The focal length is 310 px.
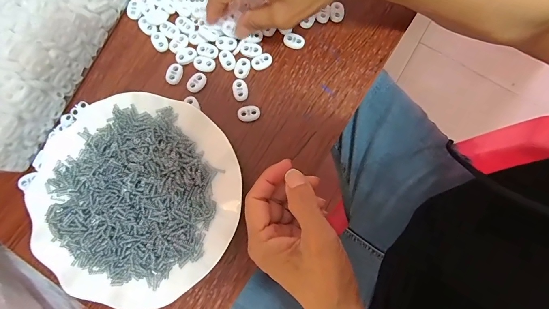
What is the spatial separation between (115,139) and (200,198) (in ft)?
0.320

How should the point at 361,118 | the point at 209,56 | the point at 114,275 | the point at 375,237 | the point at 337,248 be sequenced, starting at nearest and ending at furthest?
the point at 337,248
the point at 114,275
the point at 209,56
the point at 375,237
the point at 361,118

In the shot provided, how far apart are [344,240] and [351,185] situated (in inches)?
3.15

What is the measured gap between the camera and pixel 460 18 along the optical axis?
11.31 inches

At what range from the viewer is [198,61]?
32.2 centimetres

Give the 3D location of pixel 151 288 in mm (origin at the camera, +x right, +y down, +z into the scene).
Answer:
(-107, 117, 267)

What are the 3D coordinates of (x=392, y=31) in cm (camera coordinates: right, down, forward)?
(12.9, -13.5, 33.6)

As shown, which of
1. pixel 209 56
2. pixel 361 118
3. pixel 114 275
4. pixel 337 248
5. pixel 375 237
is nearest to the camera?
pixel 337 248

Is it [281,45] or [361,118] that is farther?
[361,118]

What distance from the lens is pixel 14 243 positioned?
299 millimetres

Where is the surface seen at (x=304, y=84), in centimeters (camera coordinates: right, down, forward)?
(3.2, -7.4, 32.5)

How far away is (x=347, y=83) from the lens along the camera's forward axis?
32.7cm

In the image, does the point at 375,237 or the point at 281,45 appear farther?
the point at 375,237

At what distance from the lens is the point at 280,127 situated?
316mm

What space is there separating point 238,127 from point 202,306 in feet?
0.569

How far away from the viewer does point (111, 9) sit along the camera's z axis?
32.0cm

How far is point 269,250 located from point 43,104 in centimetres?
24.5

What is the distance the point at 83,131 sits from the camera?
0.964ft

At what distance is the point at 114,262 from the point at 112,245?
0.051ft

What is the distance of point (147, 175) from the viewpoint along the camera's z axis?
0.285 meters

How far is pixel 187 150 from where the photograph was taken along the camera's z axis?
0.964 ft

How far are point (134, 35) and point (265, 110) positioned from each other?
16.7cm

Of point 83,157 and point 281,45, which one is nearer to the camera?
point 83,157
